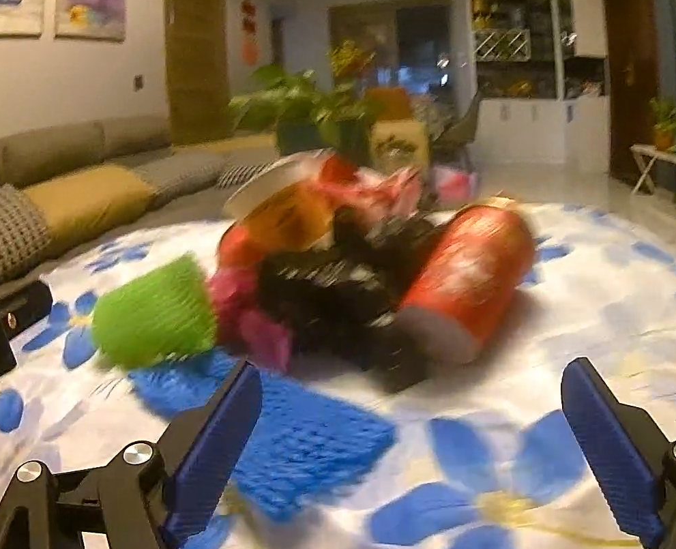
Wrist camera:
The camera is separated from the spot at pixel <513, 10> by 156.8 in.
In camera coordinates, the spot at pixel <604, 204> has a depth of 100.6 in.
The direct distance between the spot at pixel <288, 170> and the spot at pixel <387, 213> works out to 3.3 in.
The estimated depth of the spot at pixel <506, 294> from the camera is 9.1 in.
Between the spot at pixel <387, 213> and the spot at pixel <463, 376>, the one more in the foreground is the spot at pixel <463, 376>.
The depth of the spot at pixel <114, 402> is 9.6 in.
